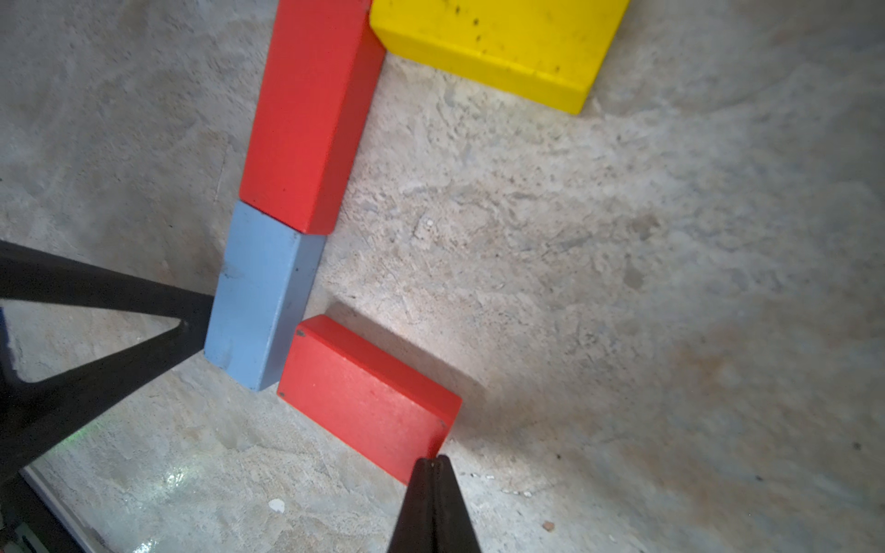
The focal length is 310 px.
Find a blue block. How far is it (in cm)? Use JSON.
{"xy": [272, 256], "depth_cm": 10.5}
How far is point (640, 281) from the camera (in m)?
0.087
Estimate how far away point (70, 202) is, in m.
0.162
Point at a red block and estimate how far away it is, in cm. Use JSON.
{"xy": [388, 411], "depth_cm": 9.8}
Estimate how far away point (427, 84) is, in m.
0.096
